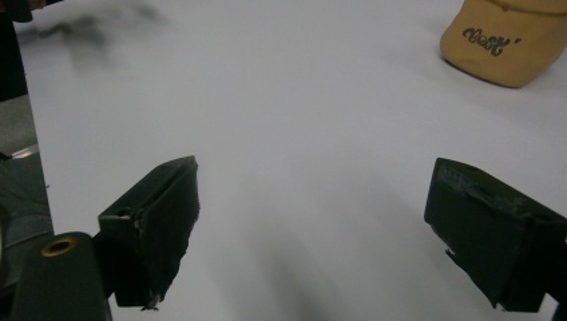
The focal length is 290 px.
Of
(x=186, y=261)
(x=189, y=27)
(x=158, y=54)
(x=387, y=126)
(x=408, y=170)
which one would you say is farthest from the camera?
(x=189, y=27)

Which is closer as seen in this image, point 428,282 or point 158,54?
point 428,282

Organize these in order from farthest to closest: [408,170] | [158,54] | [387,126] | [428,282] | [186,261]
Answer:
[158,54], [387,126], [408,170], [186,261], [428,282]

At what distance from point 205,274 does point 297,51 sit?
0.227 m

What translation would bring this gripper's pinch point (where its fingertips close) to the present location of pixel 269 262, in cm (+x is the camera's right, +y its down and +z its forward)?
(-1.6, 4.8, 4.8)

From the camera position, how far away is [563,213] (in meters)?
0.160

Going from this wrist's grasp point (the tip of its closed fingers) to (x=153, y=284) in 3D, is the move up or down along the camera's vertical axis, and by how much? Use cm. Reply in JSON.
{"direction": "down", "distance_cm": 2.0}

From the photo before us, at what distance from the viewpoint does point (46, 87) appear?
0.988 feet

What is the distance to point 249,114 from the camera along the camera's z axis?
24.0cm

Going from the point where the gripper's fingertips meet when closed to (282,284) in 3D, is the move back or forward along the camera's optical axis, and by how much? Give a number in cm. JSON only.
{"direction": "forward", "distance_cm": 4.0}

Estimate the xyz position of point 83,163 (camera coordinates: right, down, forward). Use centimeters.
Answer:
(-15.5, 0.2, 22.5)

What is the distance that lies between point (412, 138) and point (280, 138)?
0.095m

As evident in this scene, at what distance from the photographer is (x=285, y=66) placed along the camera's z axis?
0.280 meters

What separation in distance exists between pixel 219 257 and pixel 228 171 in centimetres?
6.2

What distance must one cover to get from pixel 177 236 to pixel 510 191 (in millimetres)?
86

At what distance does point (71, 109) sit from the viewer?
27.3cm

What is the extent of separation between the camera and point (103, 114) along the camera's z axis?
262 mm

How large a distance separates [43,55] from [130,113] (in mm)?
196

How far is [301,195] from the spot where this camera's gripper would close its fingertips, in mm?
75

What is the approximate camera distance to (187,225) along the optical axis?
8.5 cm

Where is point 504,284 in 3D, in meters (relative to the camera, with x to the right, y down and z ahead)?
(0.051, 0.028, 0.066)

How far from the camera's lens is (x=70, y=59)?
1.098 feet

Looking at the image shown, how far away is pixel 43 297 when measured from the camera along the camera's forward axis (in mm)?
48

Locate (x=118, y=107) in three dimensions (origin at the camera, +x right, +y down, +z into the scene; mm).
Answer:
(-151, -49, 266)

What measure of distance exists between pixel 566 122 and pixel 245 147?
0.739 feet

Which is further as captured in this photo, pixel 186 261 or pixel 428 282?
pixel 186 261
